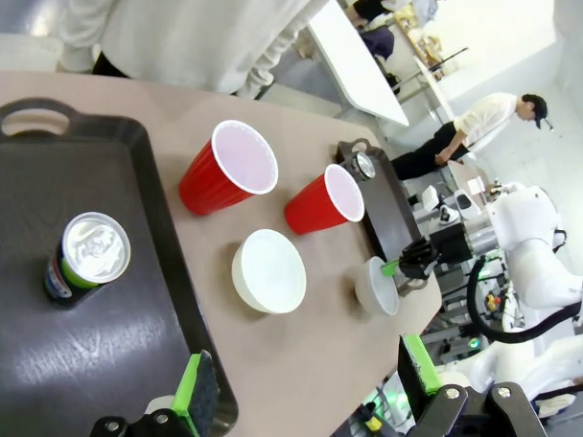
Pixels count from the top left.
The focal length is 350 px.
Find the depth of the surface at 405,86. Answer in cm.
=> It's roughly 383.3 centimetres from the lens.
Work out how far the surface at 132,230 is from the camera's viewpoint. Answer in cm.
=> Around 36.9 centimetres.
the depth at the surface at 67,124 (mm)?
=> Maybe 336 millimetres.
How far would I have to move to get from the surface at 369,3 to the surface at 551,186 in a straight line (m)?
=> ~2.824 metres
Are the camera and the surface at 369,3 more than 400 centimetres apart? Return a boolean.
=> False
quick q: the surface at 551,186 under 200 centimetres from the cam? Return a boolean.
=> False
